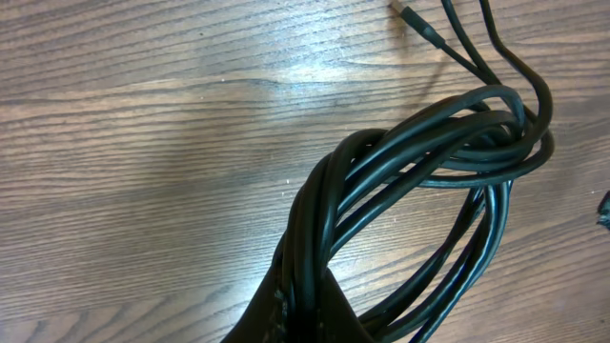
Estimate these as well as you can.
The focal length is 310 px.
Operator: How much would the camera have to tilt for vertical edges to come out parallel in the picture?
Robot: 74 degrees
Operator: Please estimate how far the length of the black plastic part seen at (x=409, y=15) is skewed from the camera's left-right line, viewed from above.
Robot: 35 degrees
